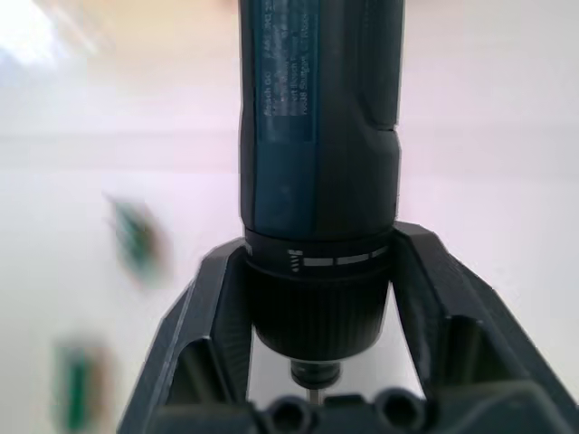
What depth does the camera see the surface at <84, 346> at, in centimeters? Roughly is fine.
20 cm.

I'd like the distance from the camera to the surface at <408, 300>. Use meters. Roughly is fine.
0.08 m.

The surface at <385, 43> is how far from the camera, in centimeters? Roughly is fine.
7 cm.

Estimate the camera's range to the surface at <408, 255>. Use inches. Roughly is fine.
3 in.

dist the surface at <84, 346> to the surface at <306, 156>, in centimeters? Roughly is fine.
19 cm.

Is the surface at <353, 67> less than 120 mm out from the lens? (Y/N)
Y.

